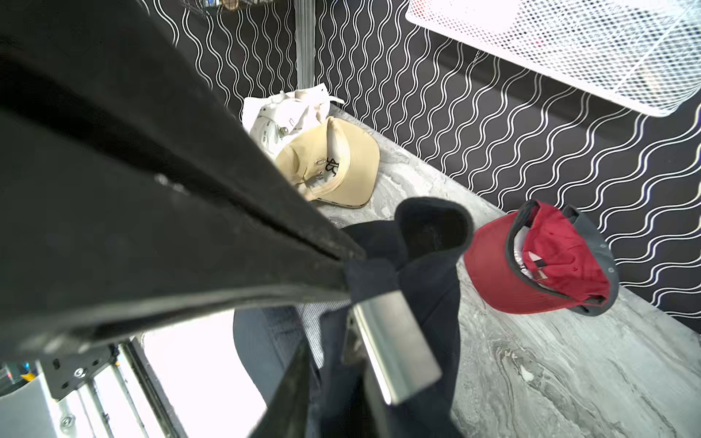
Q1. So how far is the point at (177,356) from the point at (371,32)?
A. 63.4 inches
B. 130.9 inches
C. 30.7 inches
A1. C. 30.7 inches

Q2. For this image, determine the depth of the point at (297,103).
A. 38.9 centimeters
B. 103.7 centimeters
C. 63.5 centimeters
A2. C. 63.5 centimeters

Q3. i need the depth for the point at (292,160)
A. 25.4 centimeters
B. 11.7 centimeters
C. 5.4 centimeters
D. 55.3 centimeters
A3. D. 55.3 centimeters

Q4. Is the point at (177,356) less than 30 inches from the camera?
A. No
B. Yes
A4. B. Yes

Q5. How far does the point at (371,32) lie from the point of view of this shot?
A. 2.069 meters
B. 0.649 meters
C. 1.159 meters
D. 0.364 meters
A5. B. 0.649 meters

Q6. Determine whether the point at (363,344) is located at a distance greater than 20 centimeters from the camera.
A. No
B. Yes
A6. A. No

